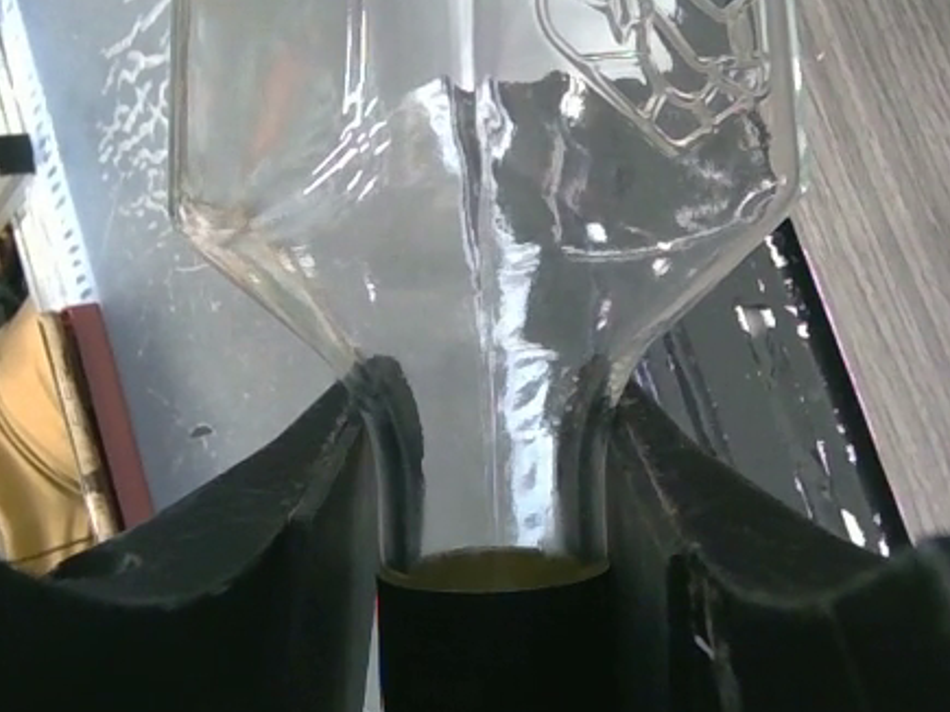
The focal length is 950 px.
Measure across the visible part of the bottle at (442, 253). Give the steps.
True size: about 6.9 cm
Edge pixels: (202, 253), (747, 253)
Size in the image = 747 - 202 = 545 px
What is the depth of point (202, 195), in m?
0.12
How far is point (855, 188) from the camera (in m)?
0.25
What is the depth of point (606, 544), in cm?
11.1
